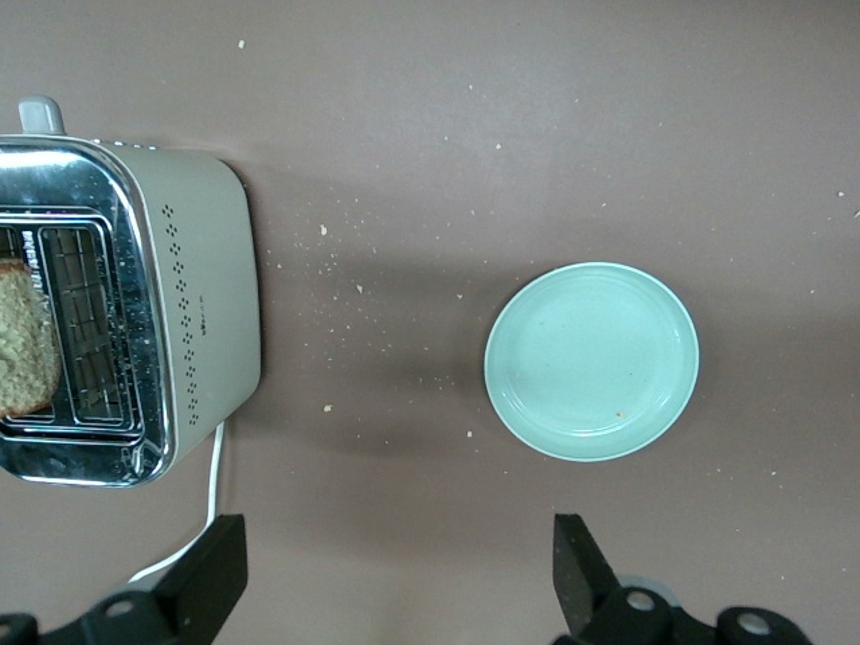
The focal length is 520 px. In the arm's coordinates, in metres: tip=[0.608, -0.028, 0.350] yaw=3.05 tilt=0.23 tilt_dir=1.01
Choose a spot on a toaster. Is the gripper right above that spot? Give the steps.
Toaster: pixel (128, 308)
Spot straight below the gripper: (460, 287)
Gap right in the image ~ -0.209 m
Gap up in the image ~ 0.026 m, ignoring height (the point only appears below the landing spot because of the viewpoint)
Image right, in the arm's axes = (cos(yaw), sin(yaw)) = (cos(3.05), sin(3.05)) = (-0.996, 0.091)
Image up, in the arm's axes = (-sin(yaw), cos(yaw)) = (-0.091, -0.996)
Move = gap right * image right + gap up * image up = -0.209 * (-0.996, 0.091) + 0.026 * (-0.091, -0.996) = (0.206, -0.045) m
New position = tip + move = (0.608, -0.028) + (0.206, -0.045) = (0.814, -0.073) m
Distance to move = sqrt(0.206**2 + (-0.045)**2) = 0.211 m
Lined up (within 0.02 m)? 0.211 >= 0.02, so no
